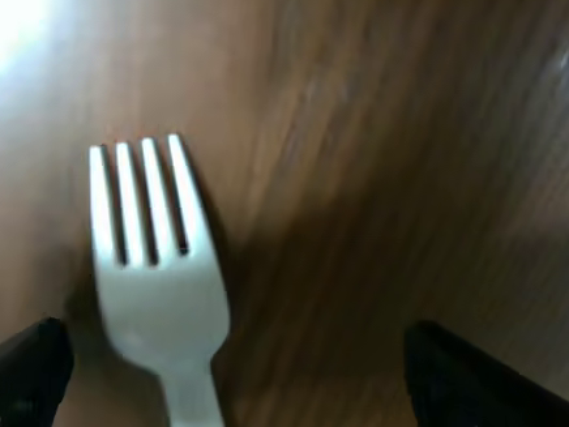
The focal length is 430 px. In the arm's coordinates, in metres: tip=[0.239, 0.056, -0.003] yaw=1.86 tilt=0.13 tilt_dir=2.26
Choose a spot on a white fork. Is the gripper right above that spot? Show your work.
White fork: at (157, 289)
Where the gripper would land: (224, 331)
Error right in the picture ≈ -0.015 m
Error up in the picture ≈ 0.012 m
Picture right, in the arm's axes = (cos(yaw), sin(yaw)) = (cos(1.86), sin(1.86)) = (-0.285, 0.958)
Picture up, in the arm's axes = (-sin(yaw), cos(yaw)) = (-0.958, -0.285)
Move = error right · picture right + error up · picture up = -0.015 · (-0.285, 0.958) + 0.012 · (-0.958, -0.285) = (-0.007, -0.018) m
New position = tip + move = (0.239, 0.056) + (-0.007, -0.018) = (0.232, 0.038) m
Distance to move = √((-0.007)² + (-0.018)²) = 0.019 m
Lined up (within 0.02 m)? 0.019 < 0.02, so yes
